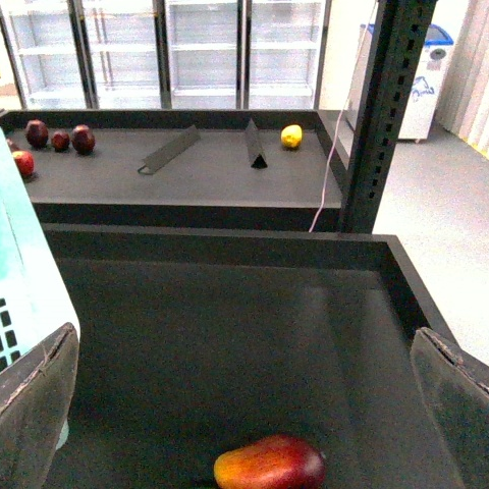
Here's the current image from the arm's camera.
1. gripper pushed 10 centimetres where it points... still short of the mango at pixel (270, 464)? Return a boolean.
True
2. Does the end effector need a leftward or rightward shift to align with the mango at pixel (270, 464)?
Right.
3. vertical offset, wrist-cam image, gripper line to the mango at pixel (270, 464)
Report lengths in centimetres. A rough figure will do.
Down 35 centimetres.
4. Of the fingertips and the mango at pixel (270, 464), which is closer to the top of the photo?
The fingertips.
